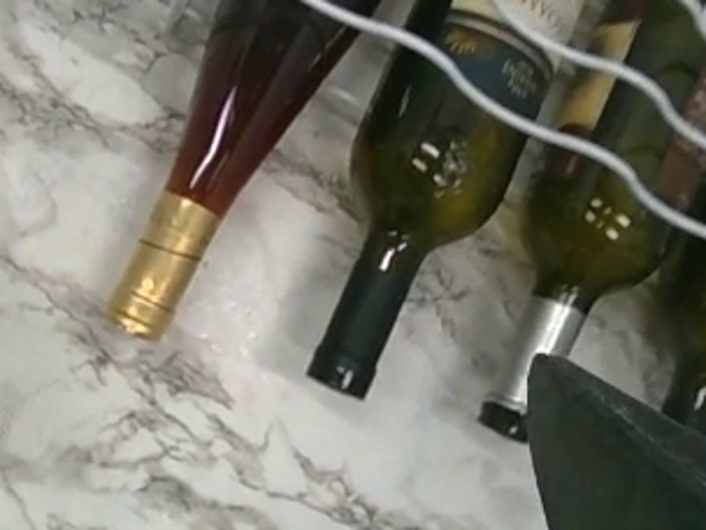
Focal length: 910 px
Prompt: The point at 663,75 and the point at 435,17: distance in cm?
Response: 11.3 centimetres.

Prompt: Which object has the greater depth, the point at 567,142 or the point at 663,75?
Response: The point at 663,75.

Prompt: Find the distance between the point at 161,482 and the camera. Give it in cm.
Response: 43.6 centimetres.

Prompt: What's the range from the camera to the point at 409,12 in cm?
Response: 43.4 centimetres.

Prompt: does the point at 435,17 sit further than 60 centimetres away from the lens
Return a boolean.
Response: False

